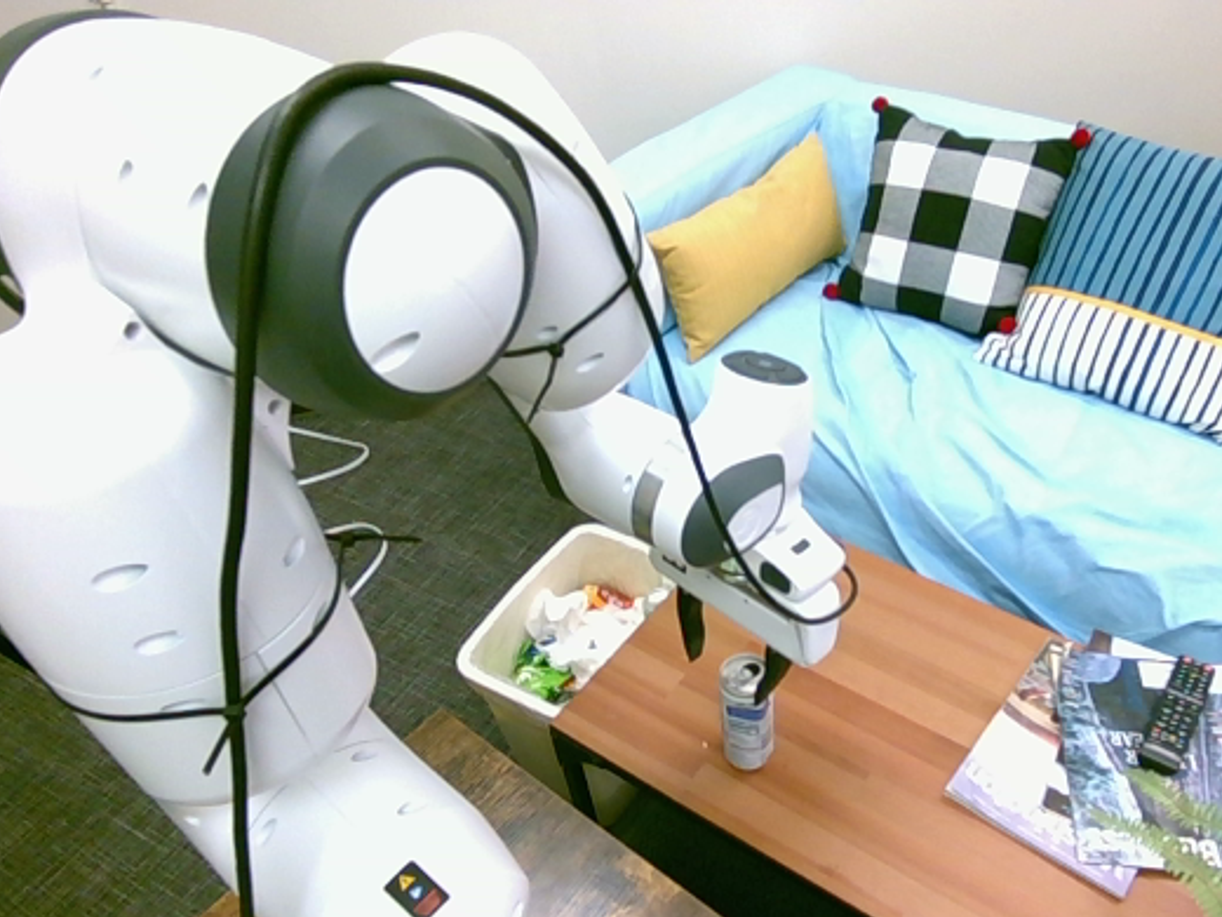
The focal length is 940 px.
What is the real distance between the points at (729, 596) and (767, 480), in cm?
19.0
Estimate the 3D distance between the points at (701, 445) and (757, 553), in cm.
13.2
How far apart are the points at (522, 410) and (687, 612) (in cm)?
33.3
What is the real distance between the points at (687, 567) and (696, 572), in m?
0.01
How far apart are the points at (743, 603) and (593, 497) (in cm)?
19.7
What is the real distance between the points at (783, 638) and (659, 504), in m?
0.21
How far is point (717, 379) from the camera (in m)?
0.71
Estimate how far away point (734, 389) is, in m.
0.69
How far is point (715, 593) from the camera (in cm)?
86.5
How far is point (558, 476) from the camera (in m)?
0.72
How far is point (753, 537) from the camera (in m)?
0.71
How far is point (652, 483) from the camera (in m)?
0.67
